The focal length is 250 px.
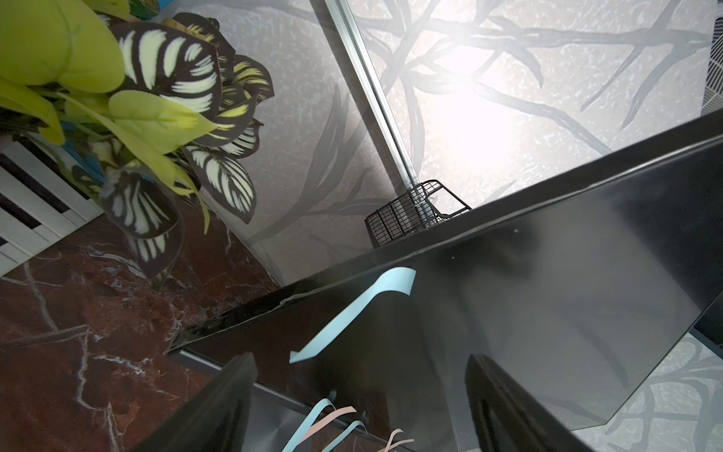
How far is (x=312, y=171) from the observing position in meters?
0.53

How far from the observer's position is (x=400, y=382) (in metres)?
0.25

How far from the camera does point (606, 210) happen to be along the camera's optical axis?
120 millimetres

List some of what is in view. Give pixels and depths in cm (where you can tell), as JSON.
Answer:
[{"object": "leafy plant", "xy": [157, 98], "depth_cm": 13.8}, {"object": "light-blue sticky note", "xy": [353, 317]}]

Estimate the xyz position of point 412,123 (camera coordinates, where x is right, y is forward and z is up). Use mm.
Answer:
(103, 492, 183)

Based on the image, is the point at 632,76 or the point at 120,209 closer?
the point at 120,209

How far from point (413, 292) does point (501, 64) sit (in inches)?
18.84

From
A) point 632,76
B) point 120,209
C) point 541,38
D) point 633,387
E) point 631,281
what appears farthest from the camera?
point 632,76

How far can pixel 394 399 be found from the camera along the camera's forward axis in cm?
28.0

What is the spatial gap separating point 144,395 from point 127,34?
1.155 ft

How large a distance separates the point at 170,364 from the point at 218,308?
109mm

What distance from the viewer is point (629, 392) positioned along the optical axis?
1.106 feet

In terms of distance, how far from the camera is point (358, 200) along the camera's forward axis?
0.57m

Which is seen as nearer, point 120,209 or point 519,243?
point 120,209

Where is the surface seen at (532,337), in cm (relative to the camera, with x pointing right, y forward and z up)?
(14.1, 20.7, -8.7)

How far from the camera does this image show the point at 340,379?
0.23 m

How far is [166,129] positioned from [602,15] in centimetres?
64.6

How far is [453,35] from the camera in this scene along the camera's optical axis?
427mm
